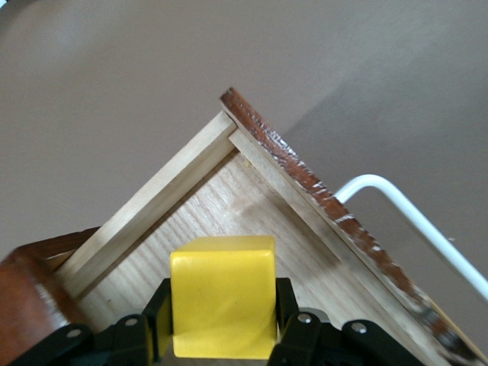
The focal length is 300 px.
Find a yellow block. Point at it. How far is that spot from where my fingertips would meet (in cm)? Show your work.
Where the fingertips would meet: pixel (226, 291), depth ≈ 16.4 cm
Yellow block: pixel (222, 305), depth ≈ 13.9 cm
Forward = object depth − fingertip depth = 13.9 − 16.4 = -2.5 cm
Right of the fingertips ≈ 0.0 cm
Down from the fingertips ≈ -0.2 cm
Distance = √(forward² + right² + down²) = √((-2.5)² + 0.0² + (-0.2)²) = 2.5 cm
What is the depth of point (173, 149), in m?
0.341
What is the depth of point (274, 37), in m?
0.324
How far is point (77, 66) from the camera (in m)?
0.359
